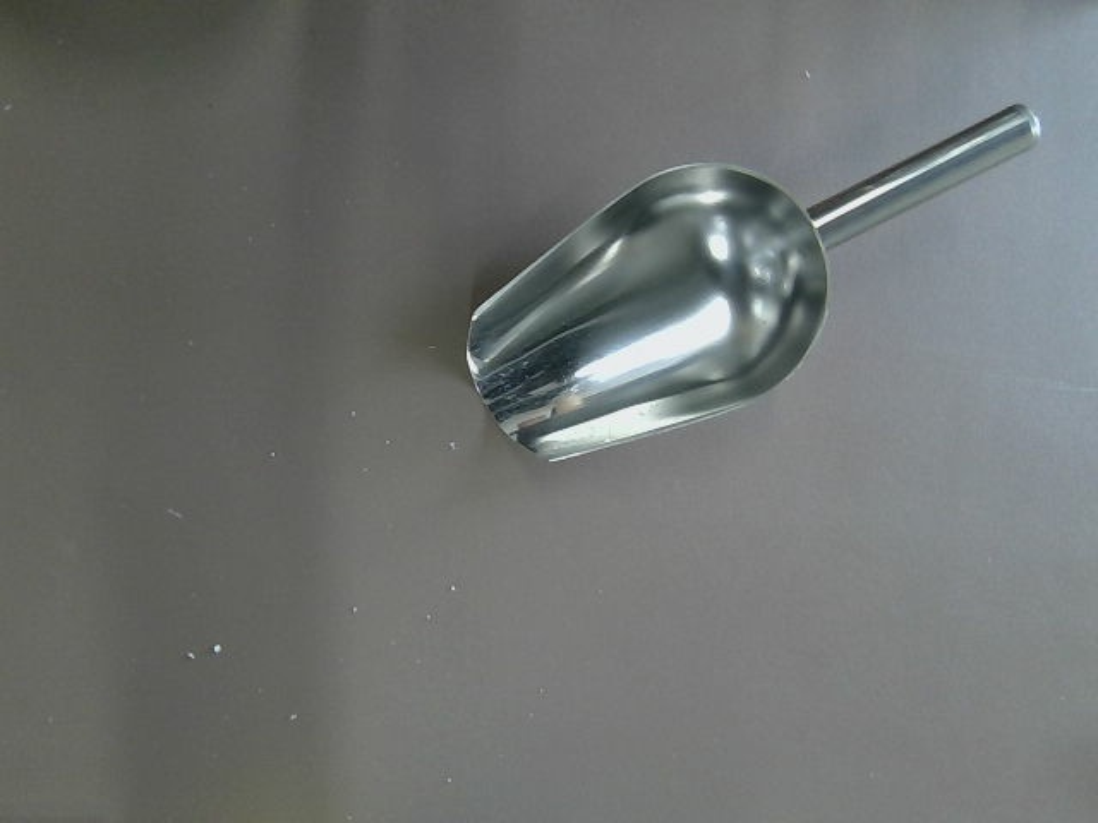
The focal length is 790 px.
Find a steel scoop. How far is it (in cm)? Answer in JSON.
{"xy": [654, 318], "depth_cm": 31.6}
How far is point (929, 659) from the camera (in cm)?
36.9
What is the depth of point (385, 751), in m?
0.344
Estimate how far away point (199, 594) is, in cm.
33.2
